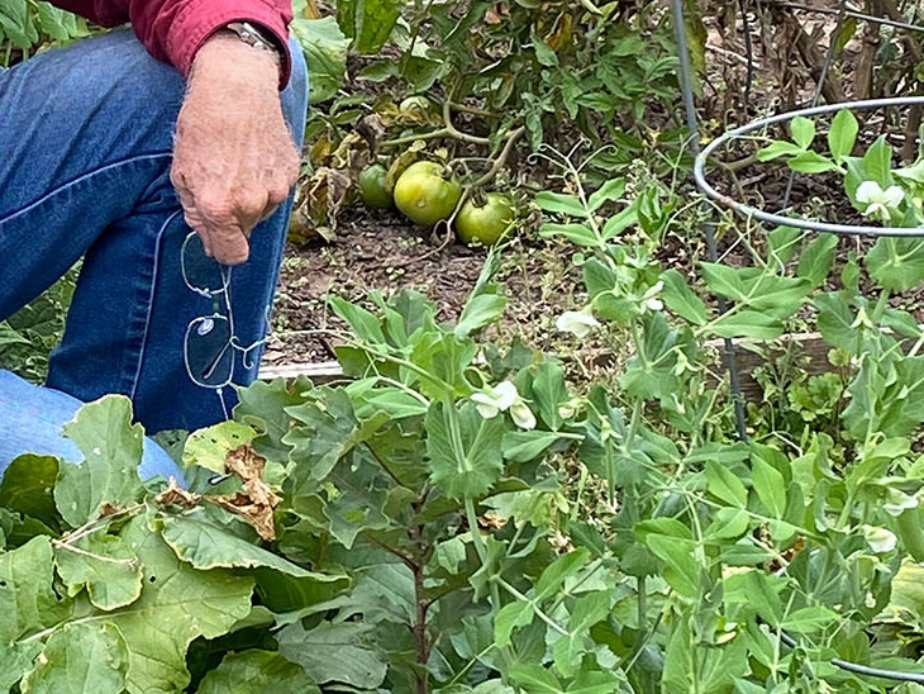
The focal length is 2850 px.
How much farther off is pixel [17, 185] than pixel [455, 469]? 0.51 m
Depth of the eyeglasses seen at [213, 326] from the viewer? 1.95 m
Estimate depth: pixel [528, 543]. 1.48 m
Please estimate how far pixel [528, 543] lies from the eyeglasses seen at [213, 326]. 0.50 m
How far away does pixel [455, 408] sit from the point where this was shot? 1.40 m
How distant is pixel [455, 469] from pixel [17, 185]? 0.59 m
